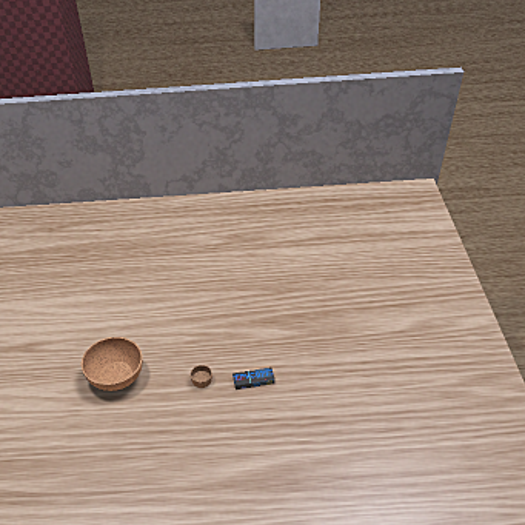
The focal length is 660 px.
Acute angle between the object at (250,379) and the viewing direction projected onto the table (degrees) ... 78
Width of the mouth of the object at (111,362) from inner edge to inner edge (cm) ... 10.2
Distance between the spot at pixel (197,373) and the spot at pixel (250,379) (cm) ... 9.6
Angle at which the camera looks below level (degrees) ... 43
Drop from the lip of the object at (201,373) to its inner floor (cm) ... 1.4
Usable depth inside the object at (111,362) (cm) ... 4.1
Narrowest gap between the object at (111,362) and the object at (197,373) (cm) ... 8.5
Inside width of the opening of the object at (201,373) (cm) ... 3.5
